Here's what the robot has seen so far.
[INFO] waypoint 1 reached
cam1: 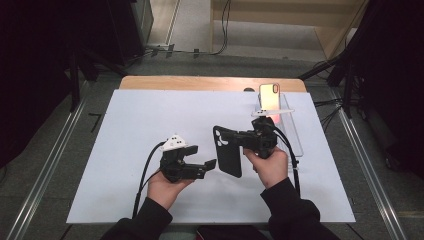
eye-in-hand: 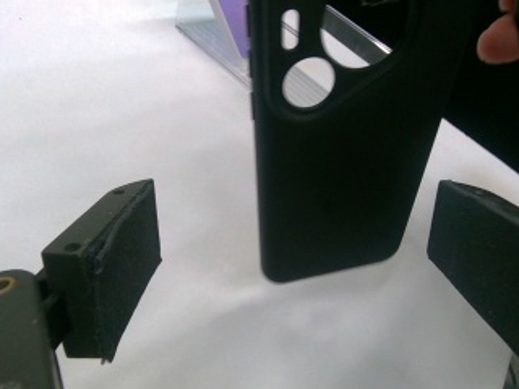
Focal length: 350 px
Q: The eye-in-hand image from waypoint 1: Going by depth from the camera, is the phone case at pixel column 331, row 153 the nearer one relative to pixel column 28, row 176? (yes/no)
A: Yes
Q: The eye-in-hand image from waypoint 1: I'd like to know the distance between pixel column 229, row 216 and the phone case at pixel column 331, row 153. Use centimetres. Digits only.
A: 11.5
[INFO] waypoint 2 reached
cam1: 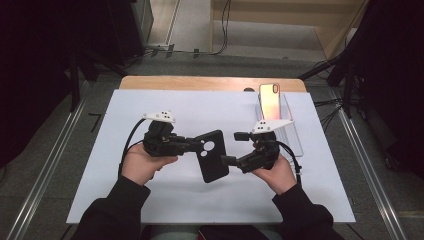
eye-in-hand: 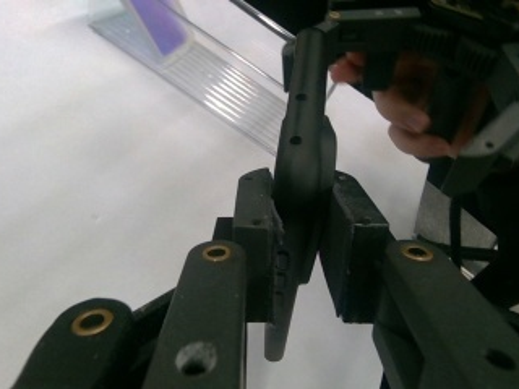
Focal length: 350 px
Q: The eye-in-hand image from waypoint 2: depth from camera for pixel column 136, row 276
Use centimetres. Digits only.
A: 24.1
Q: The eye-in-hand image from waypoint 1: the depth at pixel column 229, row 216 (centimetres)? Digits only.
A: 23.5
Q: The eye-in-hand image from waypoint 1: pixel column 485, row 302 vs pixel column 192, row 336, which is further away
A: pixel column 192, row 336
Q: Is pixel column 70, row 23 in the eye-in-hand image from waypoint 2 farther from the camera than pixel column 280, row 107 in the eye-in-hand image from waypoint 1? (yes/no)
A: Yes
